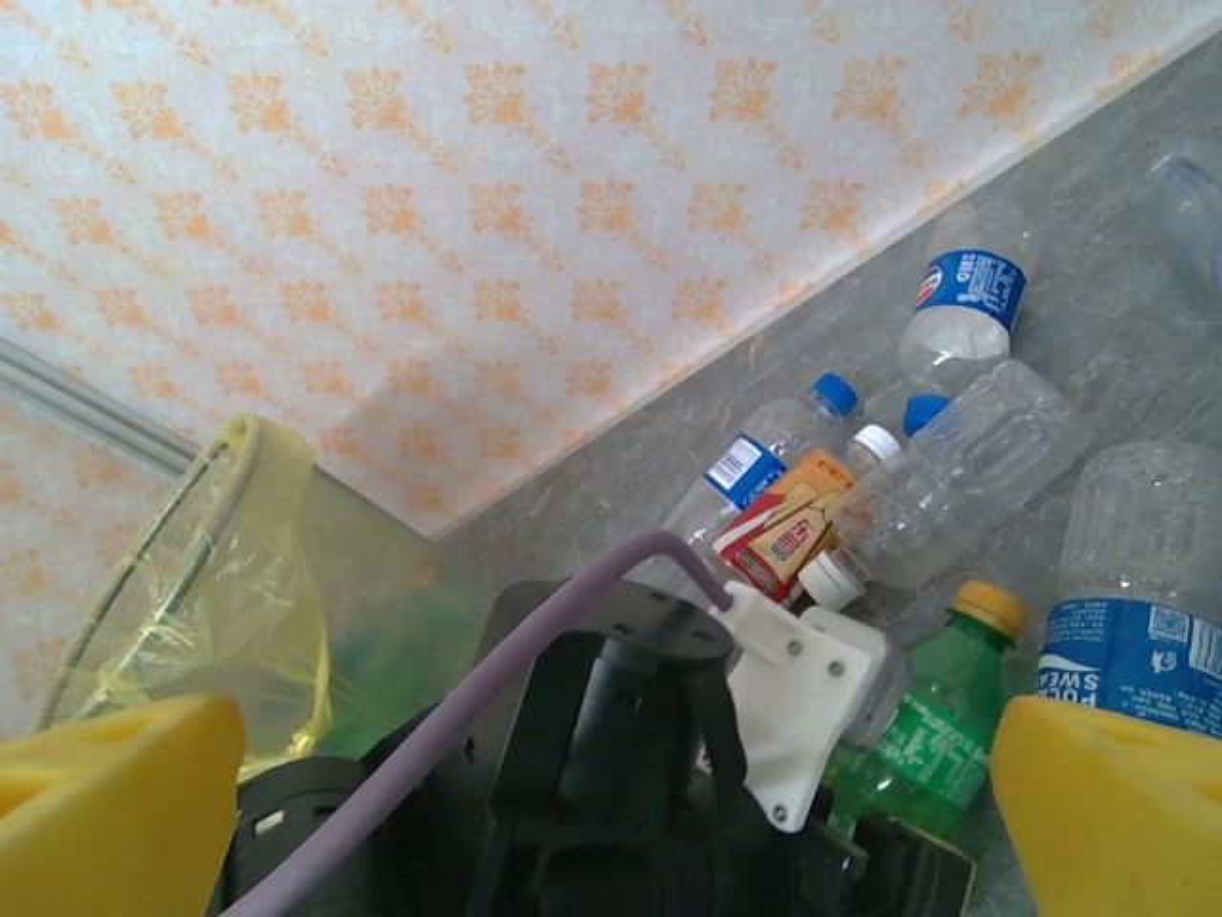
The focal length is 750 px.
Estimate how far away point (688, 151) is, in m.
0.596
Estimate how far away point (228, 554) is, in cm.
44.6
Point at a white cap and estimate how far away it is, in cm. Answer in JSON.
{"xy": [829, 583], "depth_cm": 40.4}
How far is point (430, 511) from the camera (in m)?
0.931
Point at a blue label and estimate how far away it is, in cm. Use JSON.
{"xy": [974, 277], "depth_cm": 43.6}
